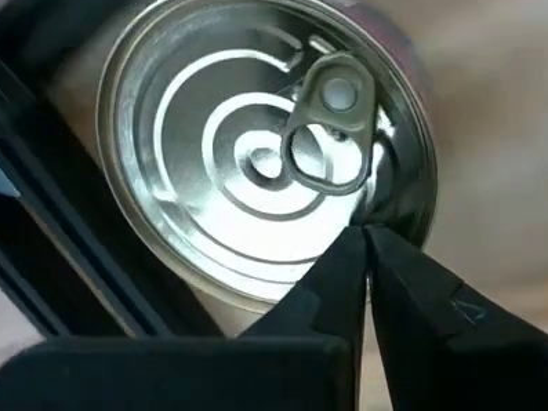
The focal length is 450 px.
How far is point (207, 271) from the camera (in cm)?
15.6
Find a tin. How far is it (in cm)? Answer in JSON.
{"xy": [238, 211], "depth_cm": 14.9}
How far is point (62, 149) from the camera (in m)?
0.169
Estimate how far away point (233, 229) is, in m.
0.151
